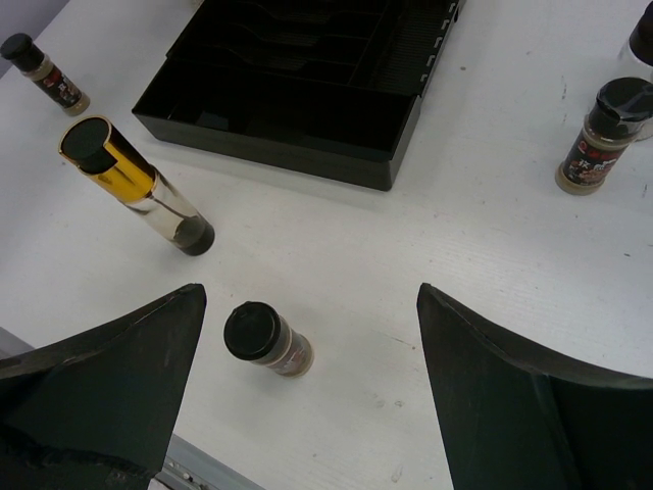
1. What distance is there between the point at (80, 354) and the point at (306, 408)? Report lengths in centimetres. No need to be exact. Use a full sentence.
distance from the point at (80, 354) to the point at (306, 408) is roughly 29 cm
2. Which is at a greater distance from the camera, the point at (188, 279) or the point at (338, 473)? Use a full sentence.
As for the point at (188, 279) and the point at (338, 473), the farther away is the point at (188, 279).
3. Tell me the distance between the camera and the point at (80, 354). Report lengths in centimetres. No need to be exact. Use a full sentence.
The point at (80, 354) has a depth from the camera of 8 cm.
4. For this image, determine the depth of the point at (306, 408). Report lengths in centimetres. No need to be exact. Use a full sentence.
In this image, the depth of the point at (306, 408) is roughly 34 cm.
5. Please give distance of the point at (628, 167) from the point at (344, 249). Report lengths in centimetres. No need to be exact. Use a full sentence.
The distance of the point at (628, 167) from the point at (344, 249) is about 28 cm.
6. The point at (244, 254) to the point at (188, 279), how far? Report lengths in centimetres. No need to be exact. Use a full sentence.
The distance from the point at (244, 254) to the point at (188, 279) is 7 cm.
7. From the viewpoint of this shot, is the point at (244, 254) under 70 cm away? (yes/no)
yes
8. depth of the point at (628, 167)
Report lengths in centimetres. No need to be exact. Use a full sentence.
Relative to the camera, the point at (628, 167) sits at a depth of 37 cm.
